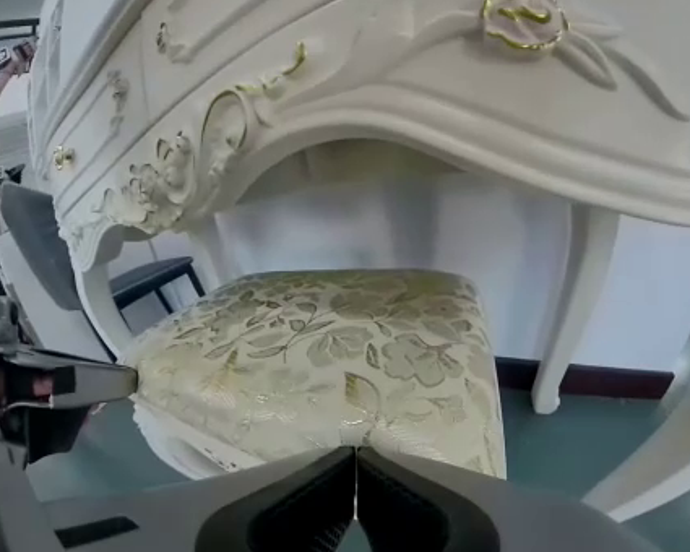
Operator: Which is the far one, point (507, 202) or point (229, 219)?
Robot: point (229, 219)
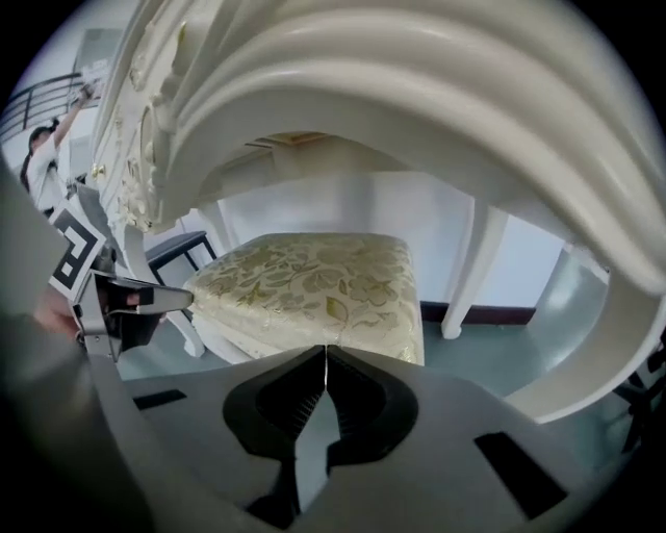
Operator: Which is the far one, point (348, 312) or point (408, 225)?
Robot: point (408, 225)
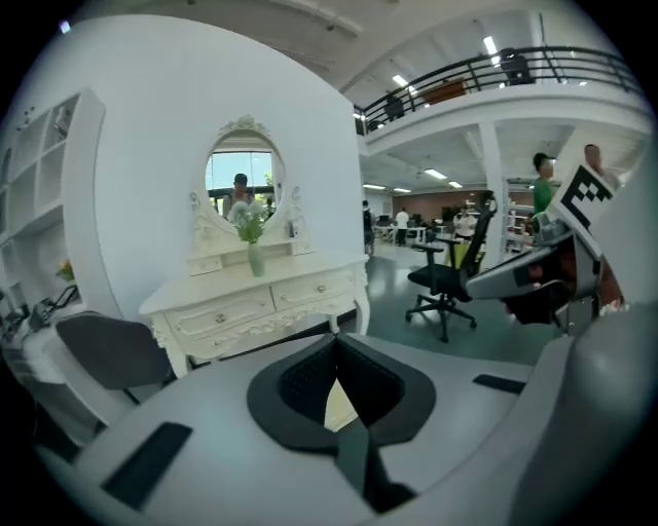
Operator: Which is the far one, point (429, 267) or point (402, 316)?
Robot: point (402, 316)
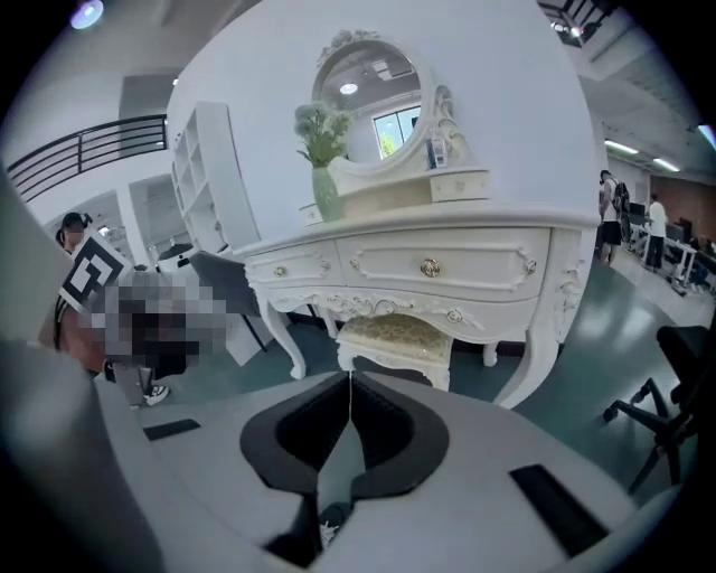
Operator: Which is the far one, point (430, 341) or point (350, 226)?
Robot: point (430, 341)
